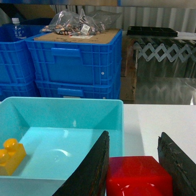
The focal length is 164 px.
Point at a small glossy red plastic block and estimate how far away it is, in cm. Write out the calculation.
Location: (138, 176)
Opposite edges: (107, 175), (170, 175)
Size in pixels = 170 - 107 = 63 px
True size ~ 3.1 cm
Depth = focal length * true size / size in pixels = 164 * 3.1 / 63 = 8.1 cm
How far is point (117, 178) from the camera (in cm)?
7.4
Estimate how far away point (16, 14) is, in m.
1.279
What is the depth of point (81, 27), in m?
0.756
